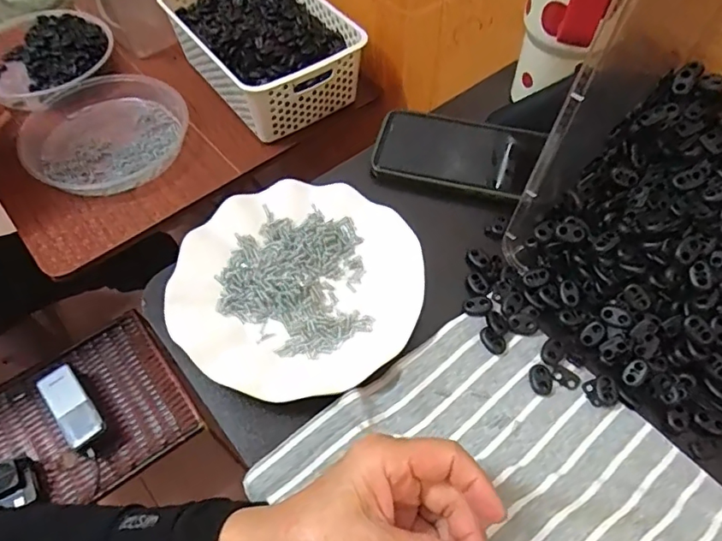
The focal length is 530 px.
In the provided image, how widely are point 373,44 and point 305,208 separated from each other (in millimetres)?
498

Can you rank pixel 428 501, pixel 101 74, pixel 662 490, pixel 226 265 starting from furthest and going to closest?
pixel 101 74 → pixel 226 265 → pixel 662 490 → pixel 428 501

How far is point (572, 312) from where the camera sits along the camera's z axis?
39.1 cm

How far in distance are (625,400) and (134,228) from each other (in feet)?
2.077

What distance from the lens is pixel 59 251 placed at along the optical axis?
2.329 feet

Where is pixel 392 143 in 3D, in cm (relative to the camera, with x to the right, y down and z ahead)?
(3.8, -15.6, 65.1)

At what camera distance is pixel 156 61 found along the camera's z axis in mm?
937

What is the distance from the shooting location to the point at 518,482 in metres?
0.324

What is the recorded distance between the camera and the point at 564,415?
358mm

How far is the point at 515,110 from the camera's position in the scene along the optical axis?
509mm

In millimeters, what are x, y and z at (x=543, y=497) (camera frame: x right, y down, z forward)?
(112, 139, 324)

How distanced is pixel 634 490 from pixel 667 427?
0.054 meters

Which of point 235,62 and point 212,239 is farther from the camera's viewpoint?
point 235,62

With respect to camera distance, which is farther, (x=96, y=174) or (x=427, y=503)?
(x=96, y=174)

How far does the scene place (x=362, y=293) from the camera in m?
0.409

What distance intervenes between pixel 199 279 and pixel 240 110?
0.493m

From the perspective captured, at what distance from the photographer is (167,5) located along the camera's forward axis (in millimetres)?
827

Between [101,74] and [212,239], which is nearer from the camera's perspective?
[212,239]

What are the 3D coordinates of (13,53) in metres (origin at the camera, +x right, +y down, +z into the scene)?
(-0.614, -0.383, 0.933)

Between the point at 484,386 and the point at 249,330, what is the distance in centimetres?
17.4

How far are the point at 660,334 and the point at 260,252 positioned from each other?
0.989 ft

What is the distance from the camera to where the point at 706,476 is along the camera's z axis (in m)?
0.332

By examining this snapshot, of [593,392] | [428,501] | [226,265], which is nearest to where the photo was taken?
[428,501]
